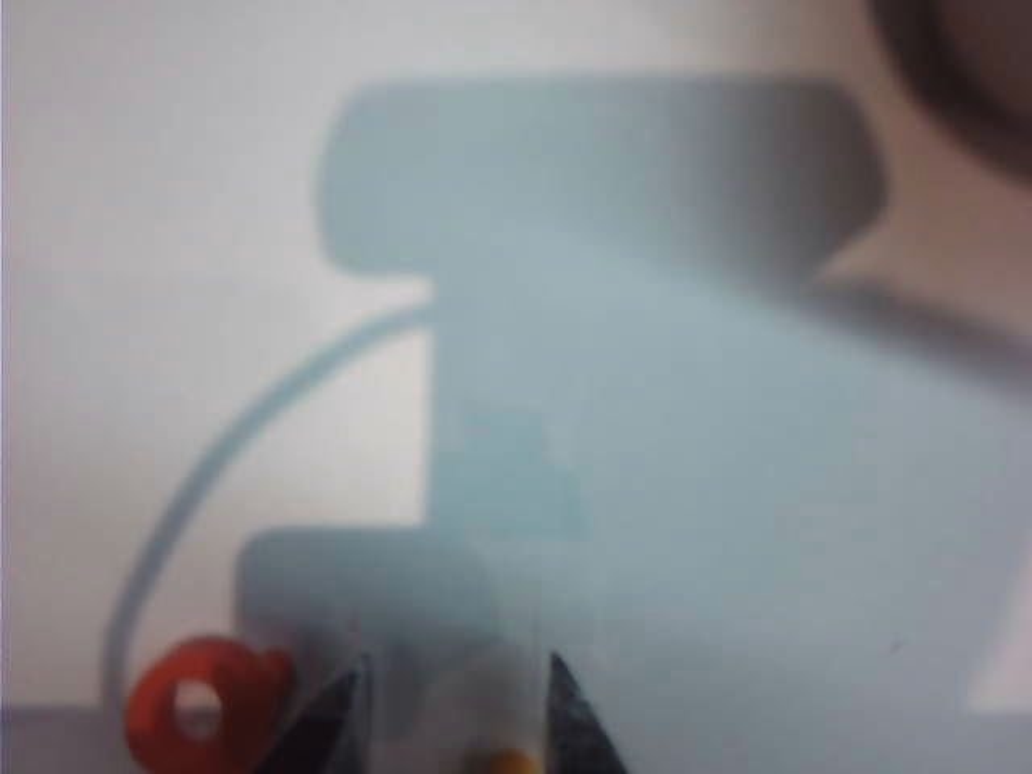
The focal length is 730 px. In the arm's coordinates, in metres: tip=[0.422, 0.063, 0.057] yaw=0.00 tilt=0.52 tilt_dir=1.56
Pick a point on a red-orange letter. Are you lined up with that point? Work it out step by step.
Red-orange letter: at (199, 710)
Spot straight below the gripper: (469, 619)
Error right in the picture ≈ -0.042 m
Error up in the picture ≈ -0.014 m
Picture right, in the arm's axes = (cos(yaw), sin(yaw)) = (cos(0.00), sin(0.00)) = (1.000, 0.000)
Picture up, in the arm's axes = (-sin(yaw), cos(yaw)) = (0.000, 1.000)
Move = error right × picture right + error up × picture up = -0.042 × (1.000, 0.000) + (-0.014) × (0.000, 1.000) = (-0.042, -0.014) m
Goal = tip + move = (0.422, 0.063) + (-0.042, -0.014) = (0.380, 0.049) m
Distance to move = √((-0.042)² + (-0.014)²) = 0.044 m
Lined up (within 0.02 m)? 0.044 ≥ 0.02, so no
